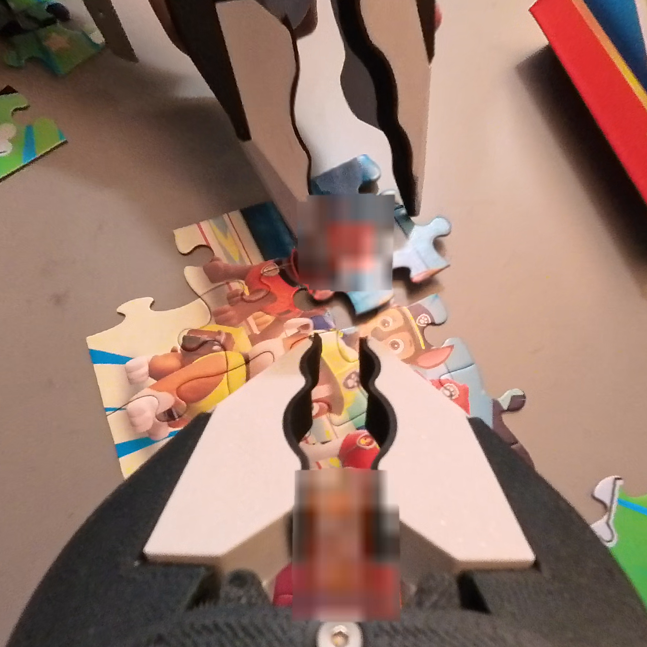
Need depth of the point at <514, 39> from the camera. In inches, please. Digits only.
11.6
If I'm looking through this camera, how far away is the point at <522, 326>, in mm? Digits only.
202
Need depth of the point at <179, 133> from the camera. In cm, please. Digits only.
25.3
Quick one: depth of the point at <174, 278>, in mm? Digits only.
213
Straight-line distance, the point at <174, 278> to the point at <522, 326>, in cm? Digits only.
18.6
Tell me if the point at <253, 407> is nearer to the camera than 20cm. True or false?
true
